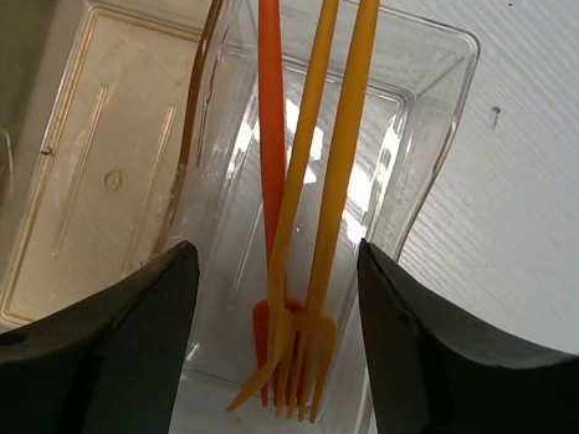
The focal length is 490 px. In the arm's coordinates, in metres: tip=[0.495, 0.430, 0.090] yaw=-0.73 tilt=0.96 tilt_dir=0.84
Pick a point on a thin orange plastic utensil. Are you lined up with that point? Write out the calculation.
Thin orange plastic utensil: at (323, 42)
Going straight down, the gripper lands at: (279, 250)
Error right in the picture ≈ 0.014 m
Error up in the picture ≈ 0.066 m
Picture right, in the arm's axes = (cos(yaw), sin(yaw)) = (cos(-0.73), sin(-0.73)) = (0.745, -0.667)
Picture up, in the arm's axes = (-sin(yaw), cos(yaw)) = (0.667, 0.745)
Move = error right * picture right + error up * picture up = 0.014 * (0.745, -0.667) + 0.066 * (0.667, 0.745) = (0.054, 0.040) m
New position = tip + move = (0.495, 0.430) + (0.054, 0.040) = (0.549, 0.470) m
Length of the move = sqrt(0.054^2 + 0.040^2) = 0.067 m
Lined up (within 0.02 m)? 0.067 >= 0.02, so no
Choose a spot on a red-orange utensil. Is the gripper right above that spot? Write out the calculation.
Red-orange utensil: at (270, 55)
Going straight down, the gripper lands at: (279, 250)
Error right in the picture ≈ -0.004 m
Error up in the picture ≈ 0.064 m
Picture right, in the arm's axes = (cos(yaw), sin(yaw)) = (cos(-0.73), sin(-0.73)) = (0.745, -0.667)
Picture up, in the arm's axes = (-sin(yaw), cos(yaw)) = (0.667, 0.745)
Move = error right * picture right + error up * picture up = -0.004 * (0.745, -0.667) + 0.064 * (0.667, 0.745) = (0.040, 0.050) m
New position = tip + move = (0.495, 0.430) + (0.040, 0.050) = (0.535, 0.480) m
Length of the move = sqrt(0.040^2 + 0.050^2) = 0.064 m
Lined up (within 0.02 m)? 0.064 >= 0.02, so no
